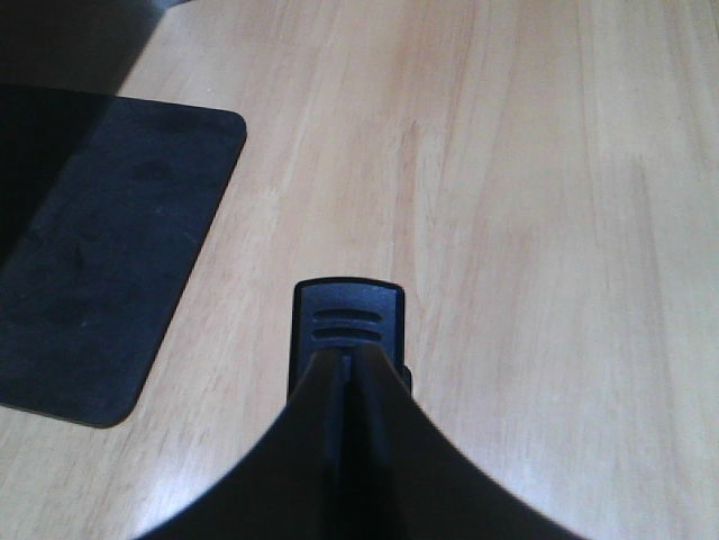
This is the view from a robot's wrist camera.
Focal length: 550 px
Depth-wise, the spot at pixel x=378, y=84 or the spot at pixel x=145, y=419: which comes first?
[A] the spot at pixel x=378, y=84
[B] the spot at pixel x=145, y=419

B

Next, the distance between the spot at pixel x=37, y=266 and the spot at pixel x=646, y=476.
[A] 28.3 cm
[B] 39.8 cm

A

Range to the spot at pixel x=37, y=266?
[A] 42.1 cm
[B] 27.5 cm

B

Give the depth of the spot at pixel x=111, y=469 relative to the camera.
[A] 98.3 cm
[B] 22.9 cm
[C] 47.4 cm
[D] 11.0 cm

B

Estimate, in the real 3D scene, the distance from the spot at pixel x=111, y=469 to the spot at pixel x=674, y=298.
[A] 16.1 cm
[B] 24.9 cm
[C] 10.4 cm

B

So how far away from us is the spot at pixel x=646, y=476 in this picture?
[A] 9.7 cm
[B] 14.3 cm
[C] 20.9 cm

C

